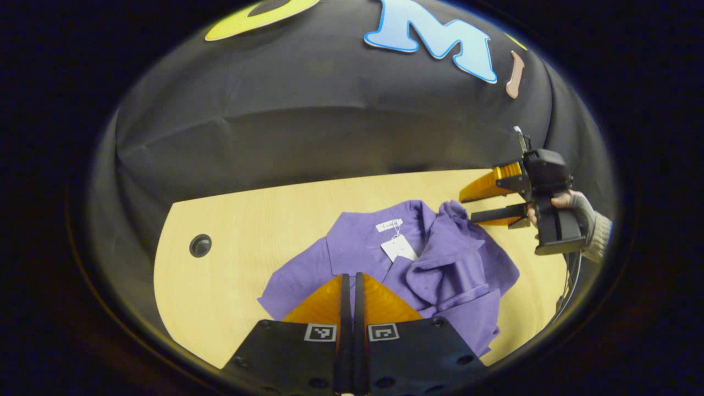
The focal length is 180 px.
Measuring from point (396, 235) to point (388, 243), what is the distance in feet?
0.08

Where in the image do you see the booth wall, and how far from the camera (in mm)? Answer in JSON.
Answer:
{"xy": [308, 110], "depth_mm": 281}

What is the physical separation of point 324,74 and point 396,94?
0.15m

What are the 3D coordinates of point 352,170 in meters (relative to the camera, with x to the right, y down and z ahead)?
(0.003, -0.082, 0.409)

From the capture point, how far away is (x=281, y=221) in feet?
1.00

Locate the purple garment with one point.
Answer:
[440,258]

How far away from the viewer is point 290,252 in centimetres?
26.0

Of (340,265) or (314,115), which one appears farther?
(314,115)

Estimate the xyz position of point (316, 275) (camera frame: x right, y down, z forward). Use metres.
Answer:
(-0.049, 0.117, 0.221)

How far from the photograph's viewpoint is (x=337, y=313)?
0.270 feet

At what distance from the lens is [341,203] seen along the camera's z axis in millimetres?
357

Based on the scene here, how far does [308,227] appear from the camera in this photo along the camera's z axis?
11.92 inches

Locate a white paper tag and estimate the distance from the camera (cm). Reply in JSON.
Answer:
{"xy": [400, 247], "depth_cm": 27.1}

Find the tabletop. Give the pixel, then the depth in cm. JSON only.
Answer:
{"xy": [231, 220], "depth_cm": 29.4}

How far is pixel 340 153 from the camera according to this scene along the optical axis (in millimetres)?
366

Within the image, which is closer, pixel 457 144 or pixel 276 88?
pixel 276 88

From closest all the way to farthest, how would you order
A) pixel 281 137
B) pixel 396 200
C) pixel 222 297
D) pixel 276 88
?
1. pixel 222 297
2. pixel 276 88
3. pixel 281 137
4. pixel 396 200

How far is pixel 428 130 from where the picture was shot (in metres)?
0.36

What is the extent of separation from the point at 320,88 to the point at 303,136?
114 mm

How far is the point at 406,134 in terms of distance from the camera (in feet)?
1.18

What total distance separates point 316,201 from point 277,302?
0.23 meters
